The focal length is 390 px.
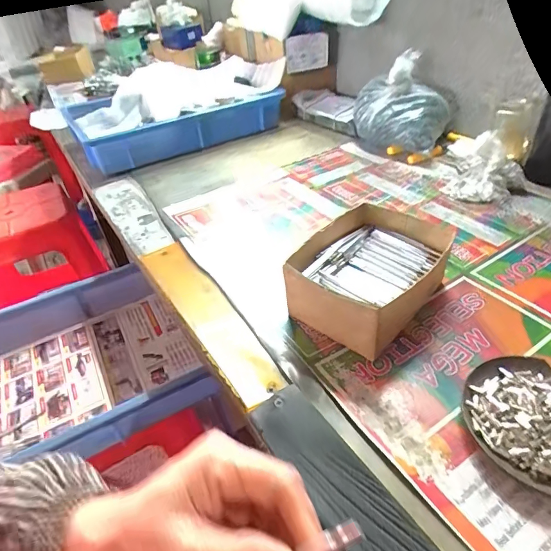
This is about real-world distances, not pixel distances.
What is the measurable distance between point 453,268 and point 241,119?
543 mm

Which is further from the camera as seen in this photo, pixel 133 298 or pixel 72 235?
pixel 72 235

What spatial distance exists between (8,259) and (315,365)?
0.973 m

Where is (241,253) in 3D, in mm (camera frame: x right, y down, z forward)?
(-52, -32, 591)

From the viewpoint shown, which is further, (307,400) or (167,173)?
(167,173)

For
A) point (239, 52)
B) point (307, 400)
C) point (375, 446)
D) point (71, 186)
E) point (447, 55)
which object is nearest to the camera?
point (375, 446)

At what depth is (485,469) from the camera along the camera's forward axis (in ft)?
0.950

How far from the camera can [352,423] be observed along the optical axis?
1.067ft

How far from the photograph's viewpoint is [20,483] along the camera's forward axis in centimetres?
24.0

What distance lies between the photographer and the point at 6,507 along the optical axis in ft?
0.762

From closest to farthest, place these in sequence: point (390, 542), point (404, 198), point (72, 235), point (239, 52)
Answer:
1. point (390, 542)
2. point (404, 198)
3. point (239, 52)
4. point (72, 235)

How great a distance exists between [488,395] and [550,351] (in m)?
0.101

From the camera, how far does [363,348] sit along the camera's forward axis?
0.367 meters

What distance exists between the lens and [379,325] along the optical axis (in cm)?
34.9

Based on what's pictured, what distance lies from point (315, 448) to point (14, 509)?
201mm

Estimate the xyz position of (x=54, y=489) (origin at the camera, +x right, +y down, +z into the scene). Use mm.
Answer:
(-135, 131, 239)

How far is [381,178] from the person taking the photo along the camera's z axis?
0.654m

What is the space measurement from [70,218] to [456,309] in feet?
3.400

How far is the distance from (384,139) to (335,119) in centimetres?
14.0

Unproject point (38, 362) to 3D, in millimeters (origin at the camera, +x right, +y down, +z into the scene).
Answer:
(-378, 139, 627)

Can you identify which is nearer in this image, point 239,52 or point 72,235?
point 239,52

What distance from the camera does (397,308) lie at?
35.2cm

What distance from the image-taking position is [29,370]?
61.2 cm
